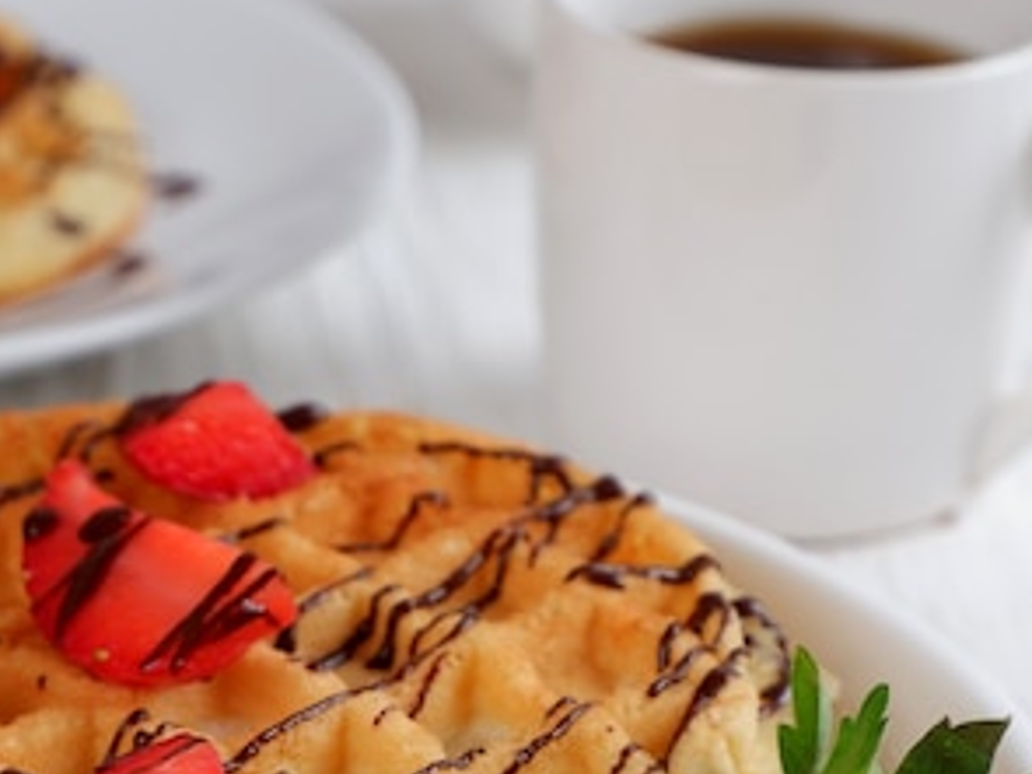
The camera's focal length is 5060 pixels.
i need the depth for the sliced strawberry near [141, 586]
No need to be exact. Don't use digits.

Fifty-eight centimetres.

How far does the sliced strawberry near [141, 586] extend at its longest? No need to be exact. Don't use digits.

Three centimetres.

